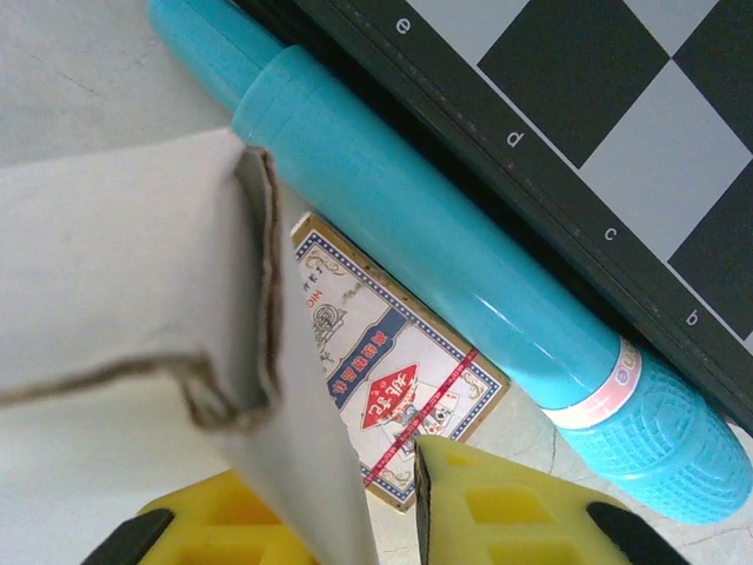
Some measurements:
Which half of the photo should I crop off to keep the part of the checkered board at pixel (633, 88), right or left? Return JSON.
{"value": "left"}
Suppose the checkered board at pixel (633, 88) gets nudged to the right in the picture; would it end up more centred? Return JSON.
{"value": "no"}
